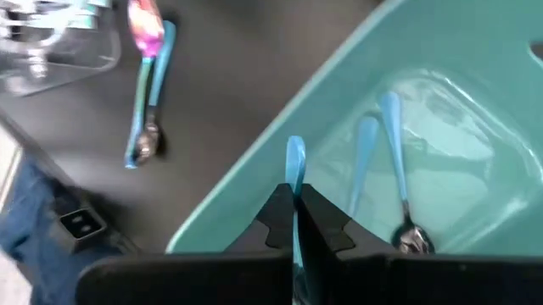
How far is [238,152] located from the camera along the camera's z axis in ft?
1.023

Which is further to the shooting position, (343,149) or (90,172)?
(90,172)

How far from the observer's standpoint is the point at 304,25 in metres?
0.270

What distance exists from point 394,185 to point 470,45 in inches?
4.94

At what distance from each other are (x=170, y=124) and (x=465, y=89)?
1.008ft

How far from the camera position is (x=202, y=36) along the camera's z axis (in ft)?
1.020

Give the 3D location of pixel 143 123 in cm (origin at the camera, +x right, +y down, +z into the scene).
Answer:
(-16.2, -3.8, 35.2)

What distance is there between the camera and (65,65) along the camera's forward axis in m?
0.395

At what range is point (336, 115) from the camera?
9.54 inches

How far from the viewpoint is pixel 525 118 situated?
204mm

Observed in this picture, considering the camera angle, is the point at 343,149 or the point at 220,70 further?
the point at 220,70

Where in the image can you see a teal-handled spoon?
[295,165]

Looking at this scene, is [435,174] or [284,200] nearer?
[284,200]

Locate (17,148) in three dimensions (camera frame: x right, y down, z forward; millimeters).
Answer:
(-413, -7, 445)

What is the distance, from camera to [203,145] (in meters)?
0.328

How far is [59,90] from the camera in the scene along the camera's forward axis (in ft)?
1.345

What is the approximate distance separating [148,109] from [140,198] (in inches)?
4.79

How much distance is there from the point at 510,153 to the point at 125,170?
1.375 feet
